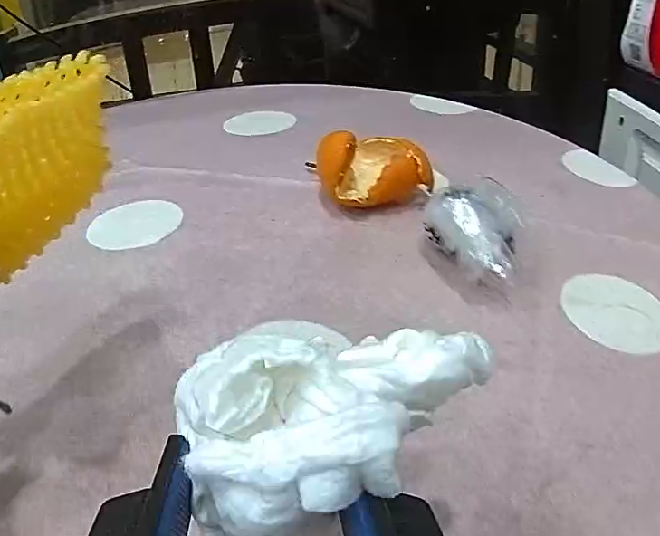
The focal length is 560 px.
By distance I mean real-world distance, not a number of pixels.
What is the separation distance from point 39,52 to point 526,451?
1.174m

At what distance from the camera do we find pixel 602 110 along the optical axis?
1111 millimetres

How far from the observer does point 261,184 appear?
1.377 feet

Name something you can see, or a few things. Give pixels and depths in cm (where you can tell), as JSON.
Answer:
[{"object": "orange peel", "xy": [369, 169], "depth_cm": 36.3}, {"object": "crumpled white tissue", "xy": [321, 408], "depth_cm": 10.8}, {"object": "crumpled clear wrapper", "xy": [474, 222]}, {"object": "pink white-dotted cloth", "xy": [584, 501], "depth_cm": 19.1}]

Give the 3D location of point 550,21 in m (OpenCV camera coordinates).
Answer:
(0.543, -0.602, 1.188)

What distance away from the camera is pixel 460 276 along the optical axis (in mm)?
316

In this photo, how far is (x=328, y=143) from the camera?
35.8 centimetres

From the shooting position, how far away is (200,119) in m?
0.553

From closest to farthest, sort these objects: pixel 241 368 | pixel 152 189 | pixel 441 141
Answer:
1. pixel 241 368
2. pixel 152 189
3. pixel 441 141

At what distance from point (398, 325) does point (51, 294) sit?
0.684 ft

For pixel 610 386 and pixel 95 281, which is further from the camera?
pixel 95 281

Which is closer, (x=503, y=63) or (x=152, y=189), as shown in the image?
(x=152, y=189)

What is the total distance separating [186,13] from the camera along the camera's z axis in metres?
1.059

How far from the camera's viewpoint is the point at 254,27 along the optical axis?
3.702ft

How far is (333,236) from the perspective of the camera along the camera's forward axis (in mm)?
353

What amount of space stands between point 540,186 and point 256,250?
0.226 m

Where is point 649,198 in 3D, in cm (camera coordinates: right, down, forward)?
(26.1, -6.1, 39.8)

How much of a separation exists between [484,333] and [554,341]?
0.123ft
